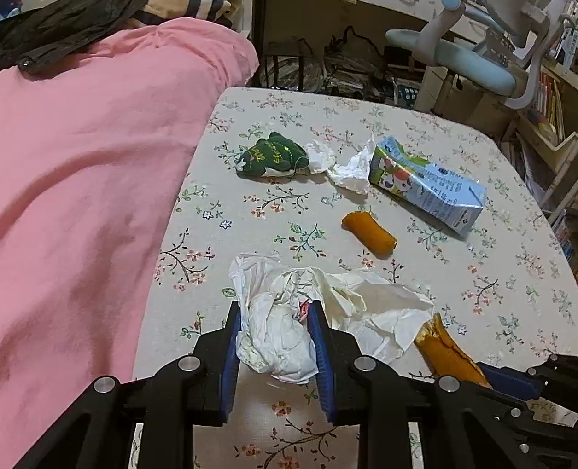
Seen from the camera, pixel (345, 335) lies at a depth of 9.3 cm.
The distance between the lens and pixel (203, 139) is 29.8 cm.
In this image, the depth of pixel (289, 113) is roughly 36.2 cm.
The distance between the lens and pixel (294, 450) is 12.8 cm.
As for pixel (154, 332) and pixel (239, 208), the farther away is pixel (239, 208).
